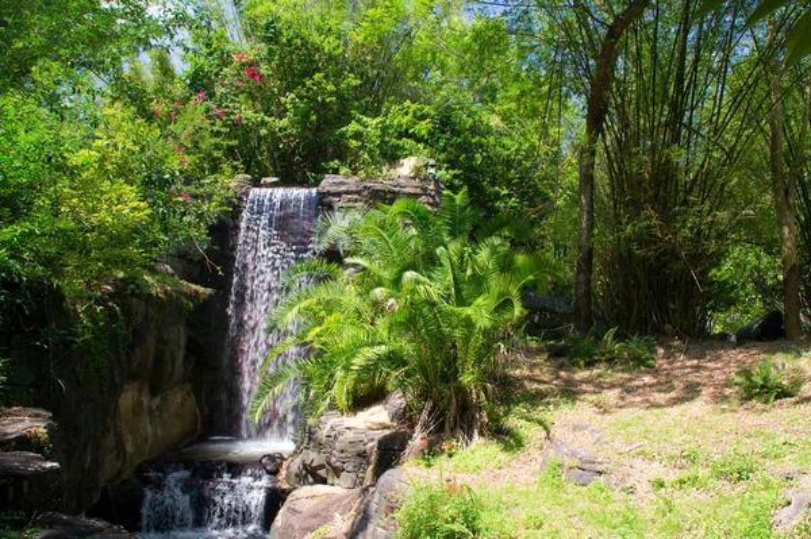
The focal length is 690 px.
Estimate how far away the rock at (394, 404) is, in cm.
735.2
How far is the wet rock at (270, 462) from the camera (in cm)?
862.5
